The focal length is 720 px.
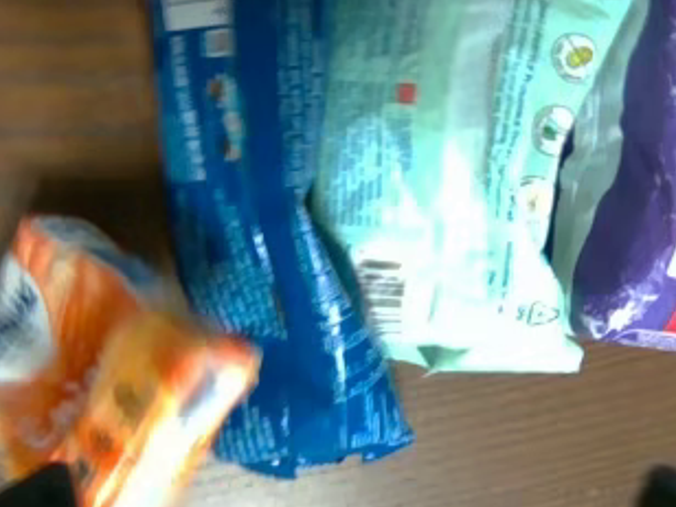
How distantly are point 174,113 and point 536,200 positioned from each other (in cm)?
9.5

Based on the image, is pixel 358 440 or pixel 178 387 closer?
pixel 178 387

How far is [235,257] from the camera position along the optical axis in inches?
7.32

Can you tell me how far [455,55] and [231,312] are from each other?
8.8 cm

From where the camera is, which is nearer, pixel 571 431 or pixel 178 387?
pixel 178 387

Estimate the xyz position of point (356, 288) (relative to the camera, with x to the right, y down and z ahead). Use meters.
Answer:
(0.005, 0.009, 0.188)

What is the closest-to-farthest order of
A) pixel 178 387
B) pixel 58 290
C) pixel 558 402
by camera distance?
pixel 178 387
pixel 58 290
pixel 558 402

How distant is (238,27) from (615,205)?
10.4 cm

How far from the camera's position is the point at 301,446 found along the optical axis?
0.20 metres

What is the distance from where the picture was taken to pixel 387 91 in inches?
7.13

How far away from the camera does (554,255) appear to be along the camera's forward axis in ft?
0.63

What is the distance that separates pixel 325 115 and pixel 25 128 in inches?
3.18

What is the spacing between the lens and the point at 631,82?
0.18m

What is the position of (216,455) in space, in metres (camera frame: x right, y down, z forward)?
(-0.036, 0.059, 0.211)

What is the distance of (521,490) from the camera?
24.8cm

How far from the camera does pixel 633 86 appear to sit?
7.05 inches

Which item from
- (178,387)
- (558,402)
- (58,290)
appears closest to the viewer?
(178,387)

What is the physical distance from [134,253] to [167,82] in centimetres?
5.3

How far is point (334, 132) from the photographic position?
18.2 cm

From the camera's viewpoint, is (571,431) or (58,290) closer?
(58,290)

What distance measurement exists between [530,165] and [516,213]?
13 mm

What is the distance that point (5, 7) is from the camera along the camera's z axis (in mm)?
184

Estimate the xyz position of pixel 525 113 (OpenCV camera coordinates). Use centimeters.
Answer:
(4.8, -3.6, 18.1)
